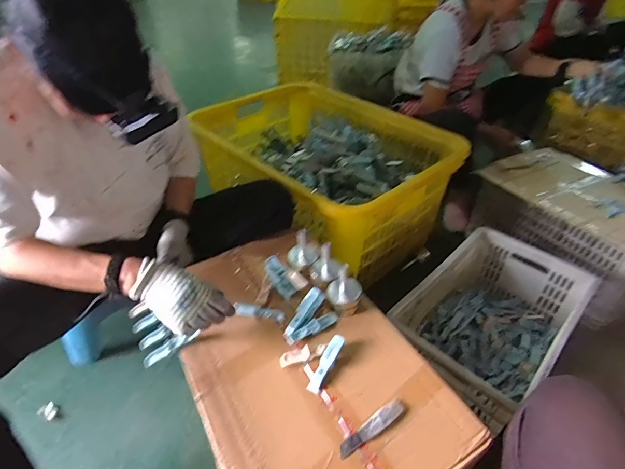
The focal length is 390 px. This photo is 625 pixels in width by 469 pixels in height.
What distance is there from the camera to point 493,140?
1.513 meters

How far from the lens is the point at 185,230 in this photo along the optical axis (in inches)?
36.01

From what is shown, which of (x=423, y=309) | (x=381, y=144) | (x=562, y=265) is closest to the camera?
(x=562, y=265)

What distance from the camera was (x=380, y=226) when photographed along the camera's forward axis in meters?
1.025

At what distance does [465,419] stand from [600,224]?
75.6cm

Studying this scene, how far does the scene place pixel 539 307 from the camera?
1.055m

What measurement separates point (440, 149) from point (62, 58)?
1.063 m

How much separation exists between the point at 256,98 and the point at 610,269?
1.283m

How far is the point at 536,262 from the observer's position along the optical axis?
3.366ft

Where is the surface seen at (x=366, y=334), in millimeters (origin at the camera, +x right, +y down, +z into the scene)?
(98, 182, 707)

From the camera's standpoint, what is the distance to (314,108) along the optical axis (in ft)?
5.279

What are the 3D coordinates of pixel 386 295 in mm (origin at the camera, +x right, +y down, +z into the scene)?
(255, 211, 1349)

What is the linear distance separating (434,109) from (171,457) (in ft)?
4.474

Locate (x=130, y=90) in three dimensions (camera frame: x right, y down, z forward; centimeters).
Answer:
(-27.0, -21.4, 57.9)

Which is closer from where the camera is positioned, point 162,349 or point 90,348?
point 162,349

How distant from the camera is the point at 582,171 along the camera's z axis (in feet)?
4.309

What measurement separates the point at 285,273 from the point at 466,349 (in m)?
0.511

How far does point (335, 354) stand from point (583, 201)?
926 mm

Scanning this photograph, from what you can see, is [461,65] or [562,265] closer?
[562,265]

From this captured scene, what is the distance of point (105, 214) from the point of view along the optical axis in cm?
82.9

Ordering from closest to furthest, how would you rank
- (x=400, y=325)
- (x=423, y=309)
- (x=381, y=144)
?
(x=400, y=325), (x=423, y=309), (x=381, y=144)

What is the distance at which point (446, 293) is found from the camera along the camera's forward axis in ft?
3.681

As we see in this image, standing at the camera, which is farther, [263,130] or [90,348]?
[263,130]
